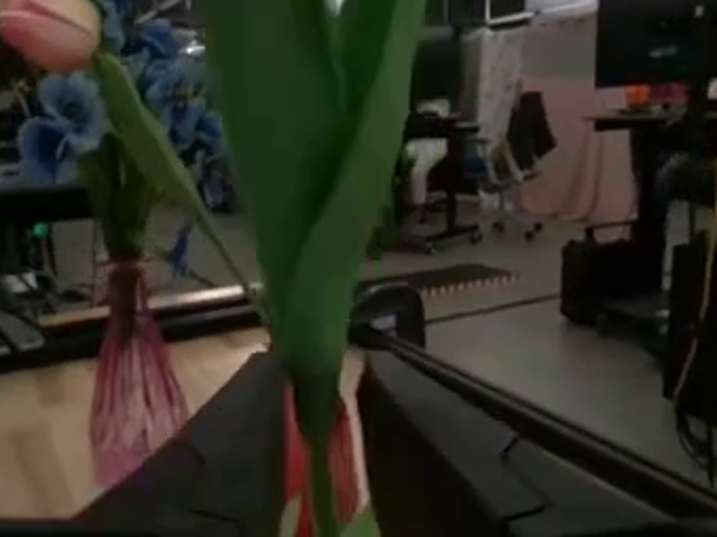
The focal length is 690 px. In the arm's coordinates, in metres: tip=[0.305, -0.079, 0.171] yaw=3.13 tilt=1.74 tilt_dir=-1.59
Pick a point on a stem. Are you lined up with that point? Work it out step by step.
Stem: at (318, 434)
Going straight down, the gripper lands at: (327, 378)
Offset right in the image ~ -0.002 m
Offset up in the image ~ 0.000 m
Image right, in the arm's axes = (cos(yaw), sin(yaw)) = (cos(3.13), sin(3.13)) = (-1.000, 0.012)
Image up, in the arm's axes = (-sin(yaw), cos(yaw)) = (-0.012, -1.000)
Move = offset right * image right + offset up * image up = -0.002 * (-1.000, 0.012) + 0.000 * (-0.012, -1.000) = (0.002, 0.000) m
Target = tip + move = (0.305, -0.079) + (0.002, 0.000) = (0.307, -0.079) m
Length of the move = sqrt(0.002**2 + 0.000**2) = 0.002 m
Lined up (within 0.02 m)? 0.002 < 0.02, so yes
